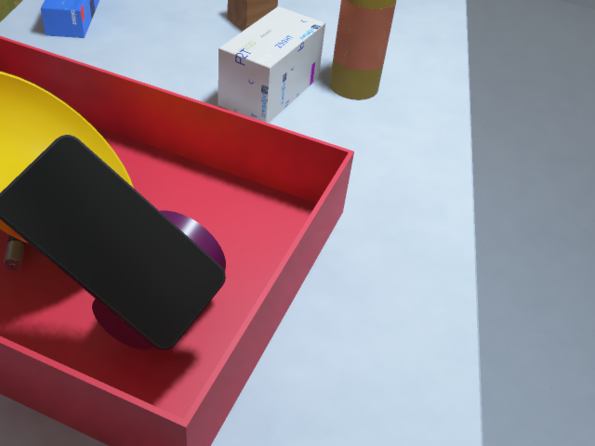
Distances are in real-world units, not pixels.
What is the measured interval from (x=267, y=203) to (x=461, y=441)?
28.2 cm

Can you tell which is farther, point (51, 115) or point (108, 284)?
point (51, 115)

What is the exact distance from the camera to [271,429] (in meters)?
0.481

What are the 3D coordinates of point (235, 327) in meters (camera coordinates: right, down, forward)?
(-0.050, 0.084, 0.539)

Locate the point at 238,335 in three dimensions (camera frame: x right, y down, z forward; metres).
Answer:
(-0.039, 0.075, 0.445)

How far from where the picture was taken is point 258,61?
0.697m

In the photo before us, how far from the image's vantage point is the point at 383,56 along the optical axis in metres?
0.770

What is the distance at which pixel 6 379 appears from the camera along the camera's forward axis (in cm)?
46.0

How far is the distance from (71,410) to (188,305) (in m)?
0.103

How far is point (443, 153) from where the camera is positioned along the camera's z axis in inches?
28.92

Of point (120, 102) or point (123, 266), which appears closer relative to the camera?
point (123, 266)

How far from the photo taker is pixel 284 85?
0.742m

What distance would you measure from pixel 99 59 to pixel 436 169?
1.388ft

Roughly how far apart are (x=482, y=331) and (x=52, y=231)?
1221 millimetres

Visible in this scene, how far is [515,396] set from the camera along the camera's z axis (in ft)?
4.531

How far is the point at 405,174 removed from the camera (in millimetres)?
703

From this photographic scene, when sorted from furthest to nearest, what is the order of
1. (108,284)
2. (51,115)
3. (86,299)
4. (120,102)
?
1. (120,102)
2. (51,115)
3. (86,299)
4. (108,284)
